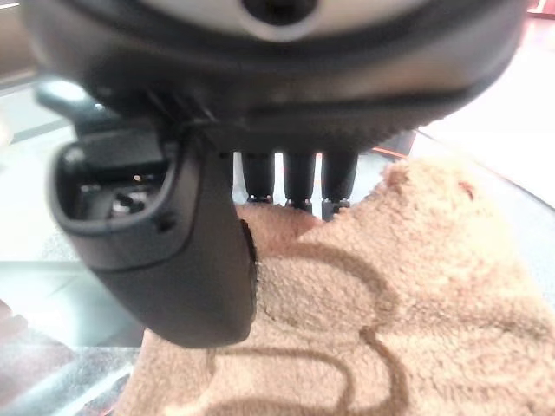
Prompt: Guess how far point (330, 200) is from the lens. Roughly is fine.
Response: 13 cm

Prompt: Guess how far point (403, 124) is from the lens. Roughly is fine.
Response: 6 cm

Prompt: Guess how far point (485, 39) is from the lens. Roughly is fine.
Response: 5 cm

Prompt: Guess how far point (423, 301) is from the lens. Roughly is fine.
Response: 8 cm

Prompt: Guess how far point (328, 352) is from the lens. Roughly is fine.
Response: 9 cm

